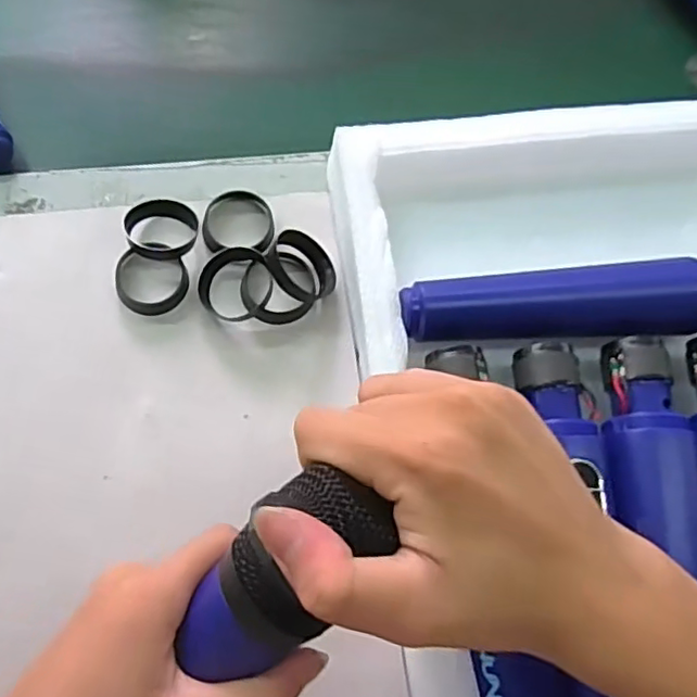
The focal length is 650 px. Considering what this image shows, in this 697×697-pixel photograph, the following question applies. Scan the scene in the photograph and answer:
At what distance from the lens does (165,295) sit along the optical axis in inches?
14.19

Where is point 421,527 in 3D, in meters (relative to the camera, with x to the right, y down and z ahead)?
(0.020, 0.055, 0.204)

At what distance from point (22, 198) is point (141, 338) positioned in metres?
0.127

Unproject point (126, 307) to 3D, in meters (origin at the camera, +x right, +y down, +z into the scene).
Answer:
(-0.130, -0.024, 0.358)

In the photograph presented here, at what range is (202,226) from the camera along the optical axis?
1.242ft

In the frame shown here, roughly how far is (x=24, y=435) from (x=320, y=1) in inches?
17.13

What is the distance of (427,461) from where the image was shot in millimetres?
204

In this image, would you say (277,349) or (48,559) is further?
(277,349)

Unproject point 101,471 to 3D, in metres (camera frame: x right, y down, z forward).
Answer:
(-0.135, 0.067, 0.328)

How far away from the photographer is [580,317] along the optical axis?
359 millimetres

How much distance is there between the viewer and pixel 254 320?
1.220ft

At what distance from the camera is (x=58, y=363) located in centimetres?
33.9

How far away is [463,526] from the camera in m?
0.204

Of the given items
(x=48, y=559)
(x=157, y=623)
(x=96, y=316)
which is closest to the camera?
(x=157, y=623)

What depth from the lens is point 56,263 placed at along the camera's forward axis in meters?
0.364

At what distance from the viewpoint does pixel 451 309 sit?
343mm

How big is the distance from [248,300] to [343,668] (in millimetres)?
200

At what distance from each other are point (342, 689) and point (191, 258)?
24.4 cm

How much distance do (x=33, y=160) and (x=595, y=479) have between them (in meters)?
0.405

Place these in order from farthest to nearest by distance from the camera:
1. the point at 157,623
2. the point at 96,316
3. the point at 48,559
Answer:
the point at 96,316 > the point at 48,559 > the point at 157,623

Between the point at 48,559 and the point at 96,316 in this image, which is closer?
the point at 48,559

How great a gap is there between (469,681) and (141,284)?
25.8cm
